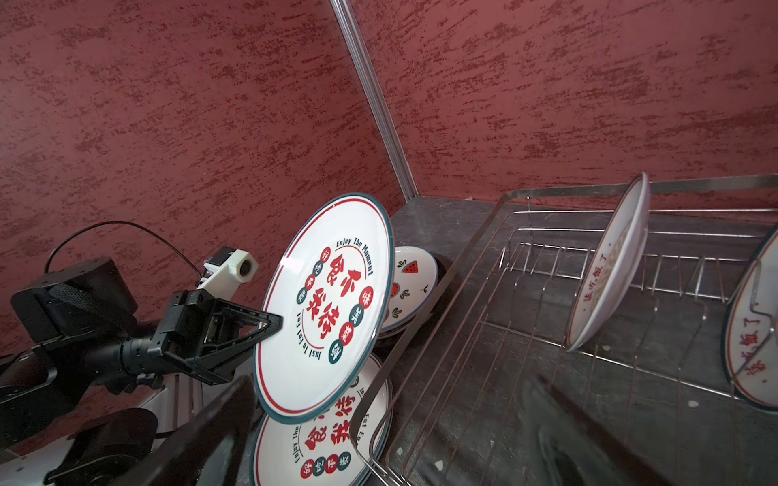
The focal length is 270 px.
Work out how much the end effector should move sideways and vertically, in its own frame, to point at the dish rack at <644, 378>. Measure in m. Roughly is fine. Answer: 0.27 metres right / 0.16 metres down
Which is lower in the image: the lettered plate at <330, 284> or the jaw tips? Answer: the jaw tips
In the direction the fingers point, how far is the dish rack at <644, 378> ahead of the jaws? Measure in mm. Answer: 121 millimetres
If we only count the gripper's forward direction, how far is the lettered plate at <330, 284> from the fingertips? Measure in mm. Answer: 161 millimetres
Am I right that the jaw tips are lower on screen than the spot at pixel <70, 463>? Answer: no
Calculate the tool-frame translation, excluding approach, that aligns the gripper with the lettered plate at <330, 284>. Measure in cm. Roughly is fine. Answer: 5 centimetres left / 7 centimetres down
